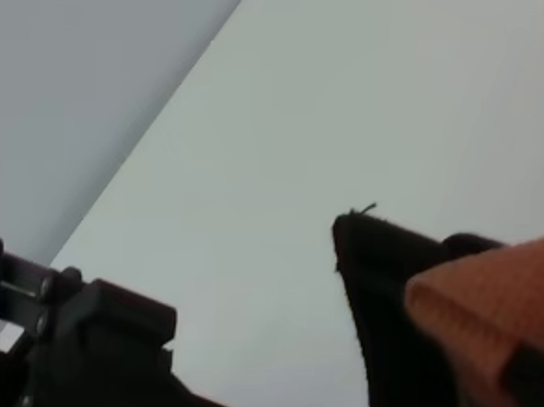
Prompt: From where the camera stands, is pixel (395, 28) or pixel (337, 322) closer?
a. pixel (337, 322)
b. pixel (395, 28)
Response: a. pixel (337, 322)

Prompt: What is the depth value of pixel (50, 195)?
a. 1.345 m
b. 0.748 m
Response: b. 0.748 m

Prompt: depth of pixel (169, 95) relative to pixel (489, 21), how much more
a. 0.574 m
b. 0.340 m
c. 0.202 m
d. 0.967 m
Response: c. 0.202 m

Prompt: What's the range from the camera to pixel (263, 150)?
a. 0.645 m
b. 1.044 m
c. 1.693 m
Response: a. 0.645 m

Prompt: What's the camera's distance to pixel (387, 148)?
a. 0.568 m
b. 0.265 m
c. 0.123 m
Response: a. 0.568 m

